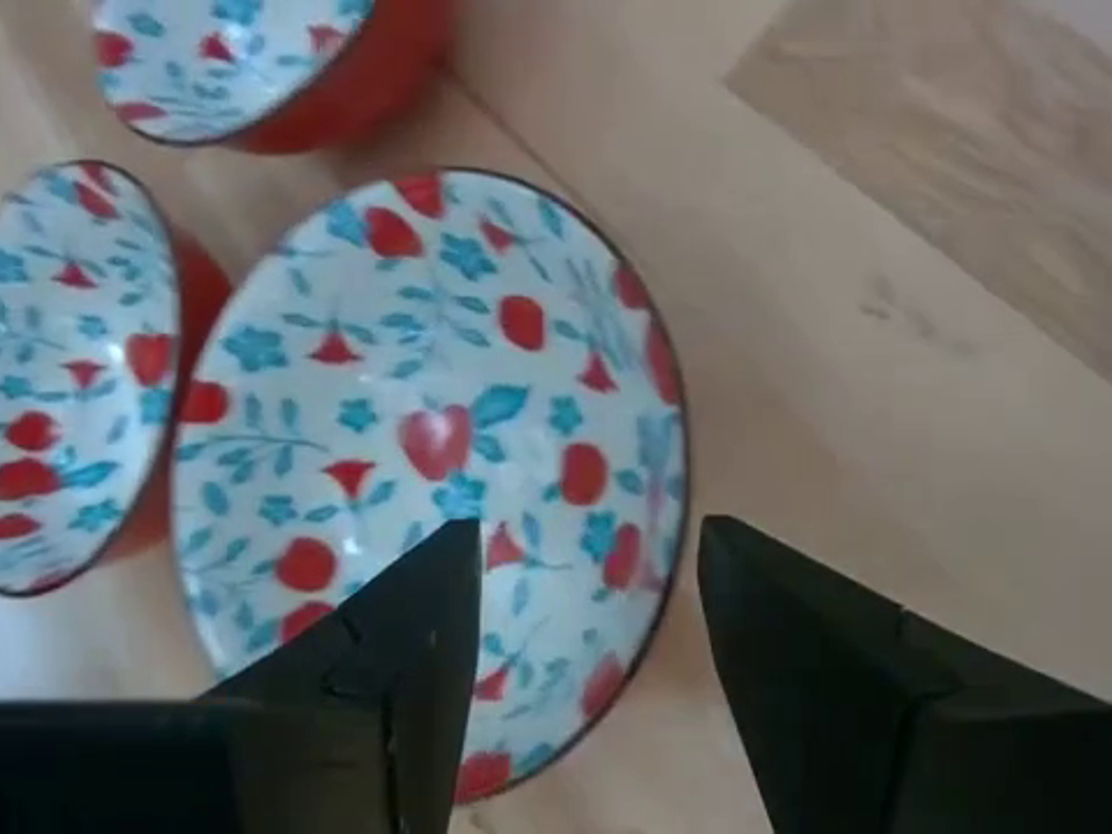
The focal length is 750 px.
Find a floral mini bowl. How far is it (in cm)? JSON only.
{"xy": [52, 378], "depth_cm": 25.0}
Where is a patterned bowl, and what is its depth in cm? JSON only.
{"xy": [439, 369], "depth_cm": 18.3}
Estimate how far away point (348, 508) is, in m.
0.188
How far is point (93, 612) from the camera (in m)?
0.266
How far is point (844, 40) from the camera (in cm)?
16.6
